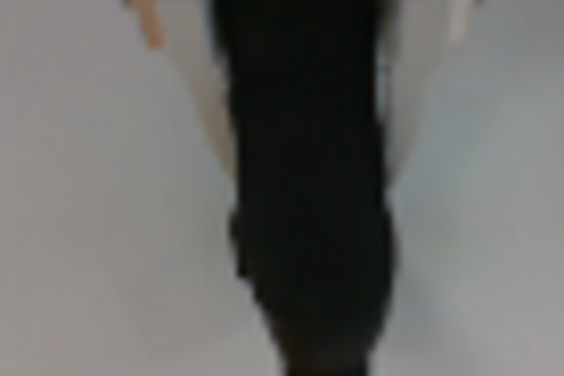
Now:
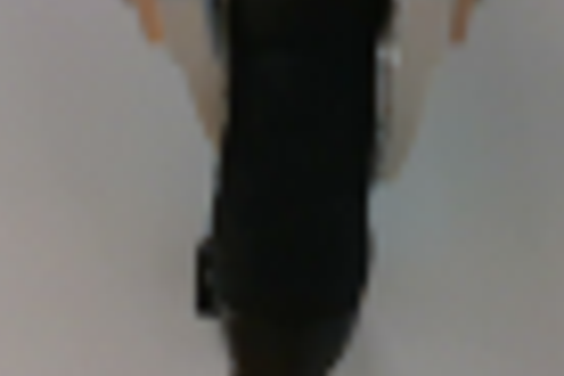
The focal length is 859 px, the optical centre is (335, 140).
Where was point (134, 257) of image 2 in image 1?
out of view
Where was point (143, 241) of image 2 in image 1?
out of view
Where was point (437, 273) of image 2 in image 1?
out of view
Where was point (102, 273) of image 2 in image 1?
out of view
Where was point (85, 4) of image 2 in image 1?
out of view
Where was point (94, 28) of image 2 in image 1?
out of view
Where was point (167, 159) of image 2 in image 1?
out of view
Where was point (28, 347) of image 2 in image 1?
out of view
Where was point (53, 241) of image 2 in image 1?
out of view
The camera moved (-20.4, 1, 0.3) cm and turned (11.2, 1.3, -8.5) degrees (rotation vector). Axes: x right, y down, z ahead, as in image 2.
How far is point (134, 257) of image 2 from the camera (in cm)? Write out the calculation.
In image 1: out of view, so can't triangulate
Depth by eye ~ 30.8 cm
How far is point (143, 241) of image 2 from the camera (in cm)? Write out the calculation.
In image 1: out of view, so can't triangulate
Depth by eye ~ 30.9 cm
